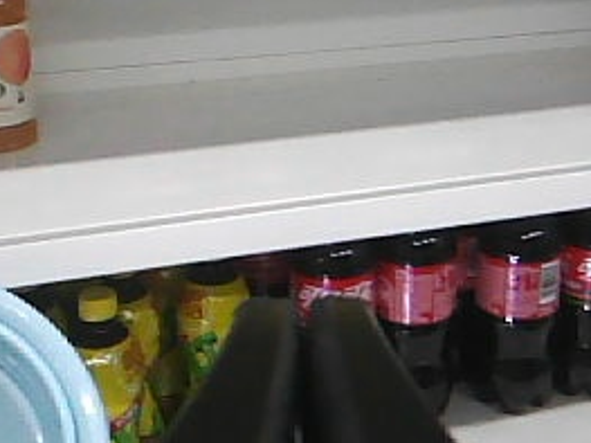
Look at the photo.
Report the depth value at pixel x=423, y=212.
Approx. 32.4 inches.
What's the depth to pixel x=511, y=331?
Approx. 41.1 inches.
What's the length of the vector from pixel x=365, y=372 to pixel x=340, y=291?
Approx. 35.0 inches.
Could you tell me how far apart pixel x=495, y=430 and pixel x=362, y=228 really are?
Approx. 13.5 inches.
